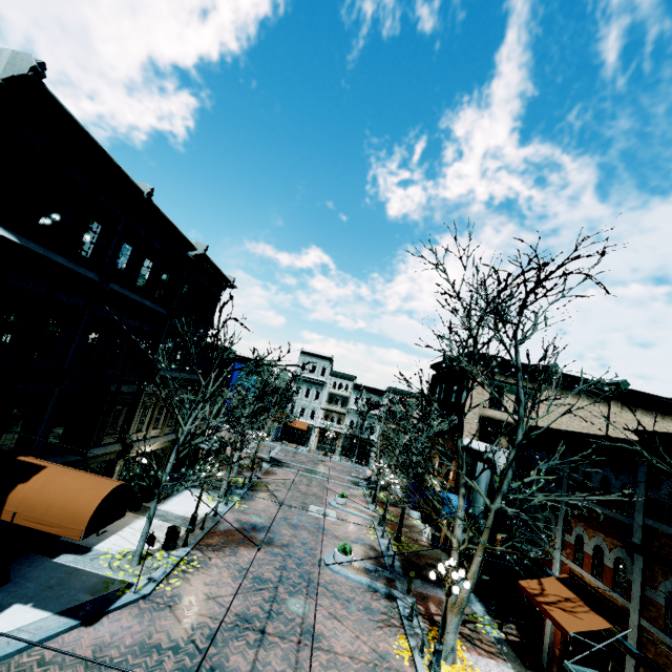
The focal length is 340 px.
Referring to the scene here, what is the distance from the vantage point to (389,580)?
17297mm

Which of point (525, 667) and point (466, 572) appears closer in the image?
point (525, 667)

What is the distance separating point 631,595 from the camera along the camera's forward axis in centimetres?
1032

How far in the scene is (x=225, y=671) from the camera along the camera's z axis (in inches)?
388

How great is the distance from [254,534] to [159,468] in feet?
23.6

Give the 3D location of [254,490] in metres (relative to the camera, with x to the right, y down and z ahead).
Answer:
(-6.31, 12.01, 26.06)

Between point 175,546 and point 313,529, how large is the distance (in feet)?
29.9

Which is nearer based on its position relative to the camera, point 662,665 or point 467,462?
point 662,665

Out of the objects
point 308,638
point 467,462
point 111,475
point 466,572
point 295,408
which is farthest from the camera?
point 295,408

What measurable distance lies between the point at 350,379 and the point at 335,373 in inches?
98.7

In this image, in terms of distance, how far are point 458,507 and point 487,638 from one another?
6.05 m

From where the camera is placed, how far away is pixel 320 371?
52875mm

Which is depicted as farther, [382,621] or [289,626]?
[382,621]

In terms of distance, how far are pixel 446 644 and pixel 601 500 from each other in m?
8.02

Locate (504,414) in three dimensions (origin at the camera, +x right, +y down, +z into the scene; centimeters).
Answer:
(1226, 569, 2445)

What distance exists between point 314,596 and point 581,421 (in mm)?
21736

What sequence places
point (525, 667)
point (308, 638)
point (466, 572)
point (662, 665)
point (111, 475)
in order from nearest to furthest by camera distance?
point (662, 665) → point (308, 638) → point (525, 667) → point (111, 475) → point (466, 572)

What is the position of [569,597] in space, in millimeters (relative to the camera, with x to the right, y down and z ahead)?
(8496, 9527, 12219)

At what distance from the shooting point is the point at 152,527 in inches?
653

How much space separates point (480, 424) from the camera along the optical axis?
12.2m

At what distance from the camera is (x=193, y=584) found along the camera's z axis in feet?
43.9

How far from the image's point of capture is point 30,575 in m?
11.5

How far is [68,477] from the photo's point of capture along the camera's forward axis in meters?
9.94
